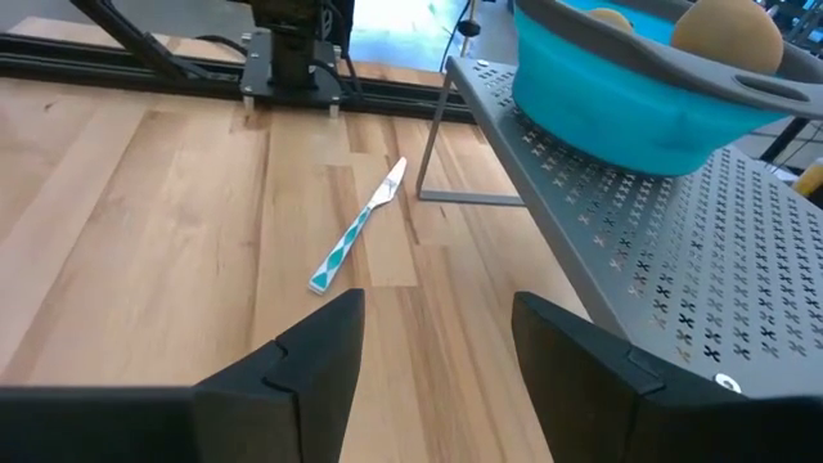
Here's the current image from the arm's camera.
[INFO] Wrist camera up/down from the gripper axis toward the bowl at (632, 104): up
[INFO] L/R of the oval fruit at (727, 31) w.r.t. gripper: right
[INFO] axial distance tip to the bowl at (632, 104) (cm): 12.9
[INFO] remaining stroke from the fingertips to the blue-handled knife at (350, 237) (cm): 26.2
[INFO] end effector lateral offset to the bowl at (632, 104) (cm; use signs: + is right): 10.5
[INFO] end effector lateral offset to the blue-handled knife at (350, 237) (cm; count right as positive): -6.5
[INFO] Vertical TCP aim correction toward the oval fruit at (727, 31) (wrist cam): up
